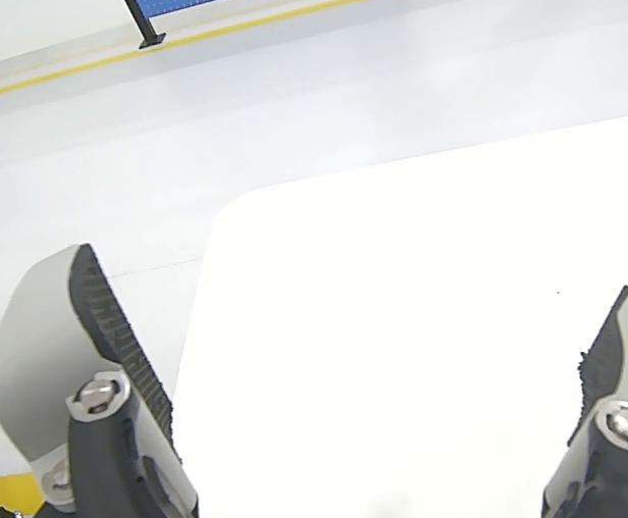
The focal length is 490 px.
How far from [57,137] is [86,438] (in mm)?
2581

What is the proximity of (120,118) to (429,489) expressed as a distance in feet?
7.737

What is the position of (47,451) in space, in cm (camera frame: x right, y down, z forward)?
(-4.9, 3.5, 9.1)

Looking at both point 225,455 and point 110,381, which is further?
point 225,455

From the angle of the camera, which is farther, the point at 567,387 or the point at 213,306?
the point at 213,306

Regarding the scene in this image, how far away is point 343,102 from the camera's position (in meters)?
1.941

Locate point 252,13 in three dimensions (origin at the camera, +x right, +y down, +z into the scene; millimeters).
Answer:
(-343, -1367, 2755)

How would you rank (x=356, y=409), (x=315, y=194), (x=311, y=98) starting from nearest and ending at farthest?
(x=356, y=409)
(x=315, y=194)
(x=311, y=98)

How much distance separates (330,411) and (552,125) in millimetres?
1549

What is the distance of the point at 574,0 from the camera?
2074mm

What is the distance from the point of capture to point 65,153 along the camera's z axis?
2.199m

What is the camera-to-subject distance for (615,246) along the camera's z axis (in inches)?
13.51

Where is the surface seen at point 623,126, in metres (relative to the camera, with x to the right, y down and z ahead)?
(0.289, -0.124, 0.429)

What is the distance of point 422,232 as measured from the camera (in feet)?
1.314

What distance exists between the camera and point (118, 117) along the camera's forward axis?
2306 mm

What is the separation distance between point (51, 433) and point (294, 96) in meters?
2.104

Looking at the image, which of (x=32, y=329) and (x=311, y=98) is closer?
(x=32, y=329)

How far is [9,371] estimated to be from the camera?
3.60 inches

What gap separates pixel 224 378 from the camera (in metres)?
0.354

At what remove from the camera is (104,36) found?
9.330ft

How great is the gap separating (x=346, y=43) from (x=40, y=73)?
6.049 ft

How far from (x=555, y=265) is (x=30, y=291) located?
0.339 meters

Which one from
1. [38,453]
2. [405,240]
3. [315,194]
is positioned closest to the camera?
[38,453]
